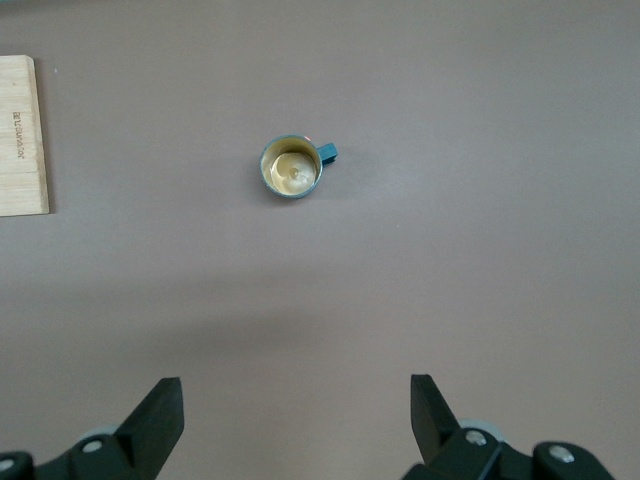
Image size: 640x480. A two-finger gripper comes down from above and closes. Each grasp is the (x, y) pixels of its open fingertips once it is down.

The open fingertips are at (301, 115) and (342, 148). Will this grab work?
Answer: No

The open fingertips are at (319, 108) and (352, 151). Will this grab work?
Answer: No

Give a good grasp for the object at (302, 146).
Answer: [[281, 131], [322, 169]]

